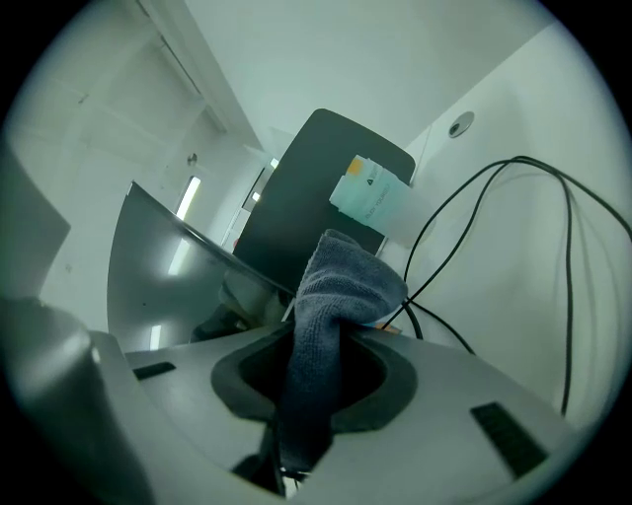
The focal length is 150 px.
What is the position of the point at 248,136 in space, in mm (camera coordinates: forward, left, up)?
(2508, 1370, 2326)

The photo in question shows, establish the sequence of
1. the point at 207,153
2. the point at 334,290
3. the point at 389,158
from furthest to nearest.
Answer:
the point at 207,153 → the point at 389,158 → the point at 334,290

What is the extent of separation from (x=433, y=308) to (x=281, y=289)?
14.4cm

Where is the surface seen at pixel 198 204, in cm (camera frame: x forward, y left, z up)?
(256.4, 238.7, 91.1)

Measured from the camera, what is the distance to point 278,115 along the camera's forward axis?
4.544 ft

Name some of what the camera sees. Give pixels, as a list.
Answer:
- cloth (342, 291)

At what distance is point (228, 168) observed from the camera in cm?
254.2

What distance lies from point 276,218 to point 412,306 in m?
0.245

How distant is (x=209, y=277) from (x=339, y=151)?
0.287 meters

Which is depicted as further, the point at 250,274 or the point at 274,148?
the point at 274,148

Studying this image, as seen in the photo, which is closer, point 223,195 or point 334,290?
point 334,290

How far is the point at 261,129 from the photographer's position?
5.968 feet

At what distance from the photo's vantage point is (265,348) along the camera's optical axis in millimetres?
71

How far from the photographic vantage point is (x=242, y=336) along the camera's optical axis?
7.4 cm

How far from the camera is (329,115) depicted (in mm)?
244

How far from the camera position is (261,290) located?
11.9cm

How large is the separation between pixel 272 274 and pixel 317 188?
178 millimetres

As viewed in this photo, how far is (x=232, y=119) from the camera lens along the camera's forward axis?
2050 millimetres
